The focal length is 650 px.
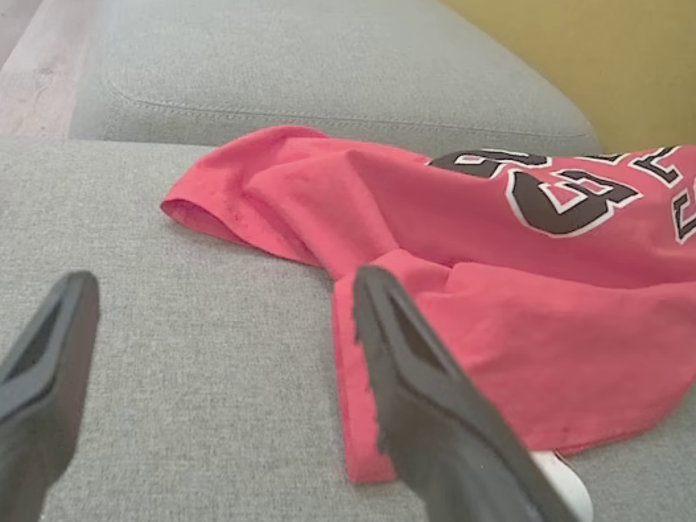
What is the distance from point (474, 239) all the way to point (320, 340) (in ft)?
0.29

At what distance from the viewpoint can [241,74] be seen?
0.62 metres

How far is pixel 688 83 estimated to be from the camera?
70.6 cm

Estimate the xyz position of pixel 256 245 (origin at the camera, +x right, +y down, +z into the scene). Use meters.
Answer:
(-0.046, -0.008, 0.323)

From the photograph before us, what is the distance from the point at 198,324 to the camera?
27.2 centimetres

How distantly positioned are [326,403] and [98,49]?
58.0 cm

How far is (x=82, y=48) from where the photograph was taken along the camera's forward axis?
157.4cm

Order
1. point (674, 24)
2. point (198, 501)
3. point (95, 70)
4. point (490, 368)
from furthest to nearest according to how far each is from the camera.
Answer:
point (674, 24) > point (95, 70) > point (490, 368) > point (198, 501)

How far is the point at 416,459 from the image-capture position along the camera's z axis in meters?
0.08

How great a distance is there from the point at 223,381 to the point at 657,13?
2.246 feet

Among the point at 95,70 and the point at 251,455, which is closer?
the point at 251,455

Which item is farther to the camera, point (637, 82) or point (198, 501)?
point (637, 82)

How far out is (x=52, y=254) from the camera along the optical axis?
0.29m

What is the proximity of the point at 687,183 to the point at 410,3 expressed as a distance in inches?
26.84

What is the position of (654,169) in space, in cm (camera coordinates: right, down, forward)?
(15.5, -4.7, 36.3)

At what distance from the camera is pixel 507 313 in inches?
10.37

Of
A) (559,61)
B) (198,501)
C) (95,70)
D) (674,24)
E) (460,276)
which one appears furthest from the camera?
(559,61)

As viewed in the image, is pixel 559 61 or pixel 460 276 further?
pixel 559 61

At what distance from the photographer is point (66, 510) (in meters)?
0.19

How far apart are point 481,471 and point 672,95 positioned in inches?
29.36

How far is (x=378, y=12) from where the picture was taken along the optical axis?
33.14 inches

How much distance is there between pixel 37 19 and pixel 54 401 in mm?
1960

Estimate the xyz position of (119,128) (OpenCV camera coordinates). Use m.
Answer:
(-0.212, -0.124, 0.575)
